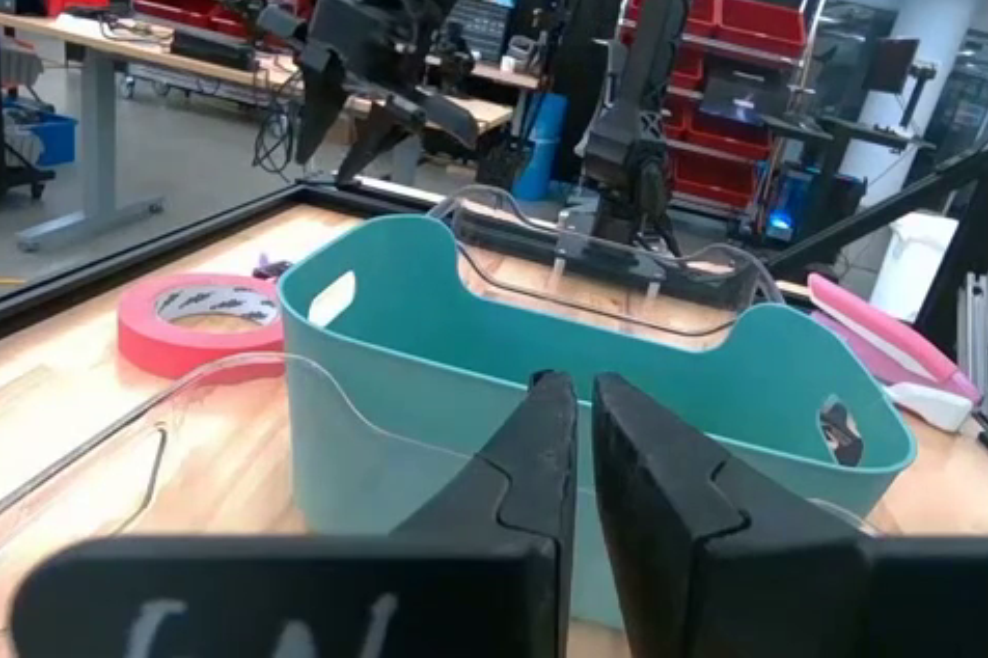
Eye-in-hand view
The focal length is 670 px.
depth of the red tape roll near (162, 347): The camera is 407mm from the red tape roll near (162, 347).
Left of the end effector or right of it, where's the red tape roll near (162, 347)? Looks like left.
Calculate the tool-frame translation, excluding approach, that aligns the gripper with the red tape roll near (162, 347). To center the red tape roll near (162, 347) on the tool axis, the gripper moves 233mm to the left and 116mm down.
